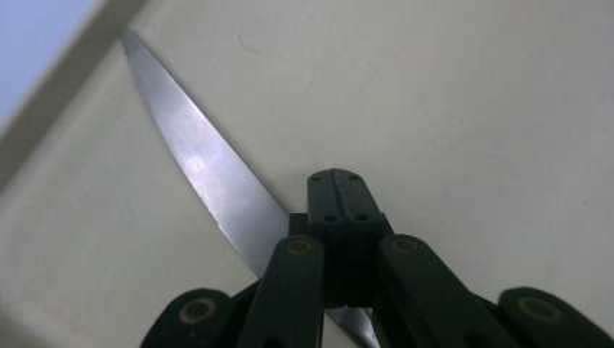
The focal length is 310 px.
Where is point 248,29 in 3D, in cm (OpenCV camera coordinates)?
(-2.1, -5.4, 11.7)

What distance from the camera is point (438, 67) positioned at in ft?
0.398

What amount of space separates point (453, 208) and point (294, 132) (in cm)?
6.7

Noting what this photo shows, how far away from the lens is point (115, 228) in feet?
0.366

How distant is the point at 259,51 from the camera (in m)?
0.117

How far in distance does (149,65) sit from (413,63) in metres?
0.099

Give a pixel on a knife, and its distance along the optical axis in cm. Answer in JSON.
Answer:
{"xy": [206, 177], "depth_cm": 11.4}

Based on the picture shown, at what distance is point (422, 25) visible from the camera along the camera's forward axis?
0.122 metres

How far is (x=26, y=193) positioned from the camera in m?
0.108

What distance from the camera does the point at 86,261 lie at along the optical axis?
0.362 feet

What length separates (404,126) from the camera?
0.119m

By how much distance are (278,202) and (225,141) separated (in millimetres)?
32

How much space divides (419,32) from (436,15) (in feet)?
0.034

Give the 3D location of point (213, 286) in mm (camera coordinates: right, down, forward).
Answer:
(-33, 41, 113)

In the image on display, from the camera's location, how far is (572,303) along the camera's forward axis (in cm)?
12.1
